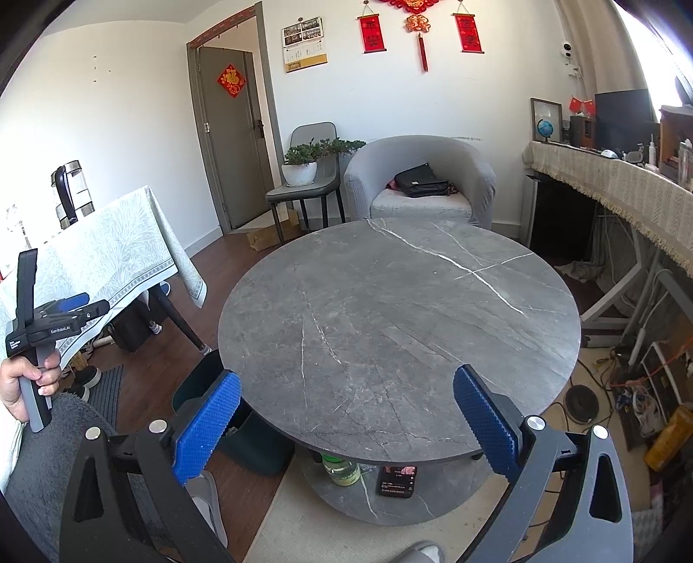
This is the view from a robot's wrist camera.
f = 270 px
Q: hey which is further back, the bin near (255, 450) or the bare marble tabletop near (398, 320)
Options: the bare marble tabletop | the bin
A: the bin
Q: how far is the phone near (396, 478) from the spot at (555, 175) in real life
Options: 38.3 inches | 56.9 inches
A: 56.9 inches
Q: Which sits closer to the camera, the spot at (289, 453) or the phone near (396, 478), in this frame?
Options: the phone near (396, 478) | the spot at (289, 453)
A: the phone near (396, 478)
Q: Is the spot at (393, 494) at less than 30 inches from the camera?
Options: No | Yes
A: Yes
